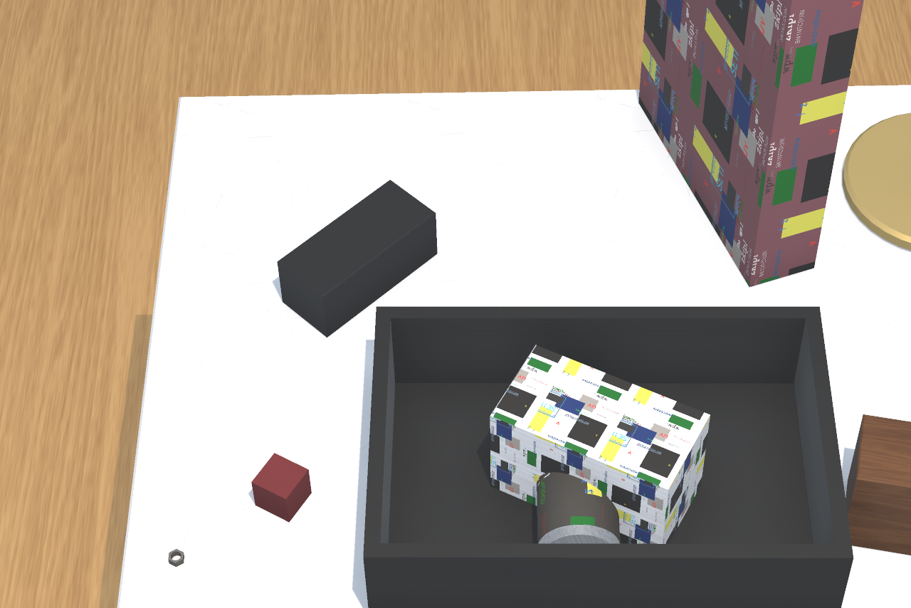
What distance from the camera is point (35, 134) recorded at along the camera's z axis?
274.3cm

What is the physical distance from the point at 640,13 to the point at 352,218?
1532mm

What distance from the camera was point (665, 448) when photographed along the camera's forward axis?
1.248 meters

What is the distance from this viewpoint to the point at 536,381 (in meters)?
1.284

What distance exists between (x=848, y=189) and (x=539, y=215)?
0.766 feet

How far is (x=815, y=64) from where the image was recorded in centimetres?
128.2

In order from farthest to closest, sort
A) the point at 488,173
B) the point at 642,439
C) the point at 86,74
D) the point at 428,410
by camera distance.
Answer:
the point at 86,74, the point at 488,173, the point at 428,410, the point at 642,439

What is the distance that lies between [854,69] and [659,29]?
4.567 ft

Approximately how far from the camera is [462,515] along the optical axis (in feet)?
4.316

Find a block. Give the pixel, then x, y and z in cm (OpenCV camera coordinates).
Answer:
(281, 487), at (-11.5, 12.1, 130.3)

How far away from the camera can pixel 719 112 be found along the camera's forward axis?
4.596ft

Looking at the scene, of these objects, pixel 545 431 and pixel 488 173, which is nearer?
pixel 545 431

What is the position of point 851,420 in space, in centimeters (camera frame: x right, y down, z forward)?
(27.4, 8.0, 136.4)

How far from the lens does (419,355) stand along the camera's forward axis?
136.3cm

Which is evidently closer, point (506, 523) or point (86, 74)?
point (506, 523)

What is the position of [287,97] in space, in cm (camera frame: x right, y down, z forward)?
(-13.5, -16.6, 157.8)

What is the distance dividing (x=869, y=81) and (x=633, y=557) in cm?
170.8

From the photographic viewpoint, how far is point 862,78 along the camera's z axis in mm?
2784
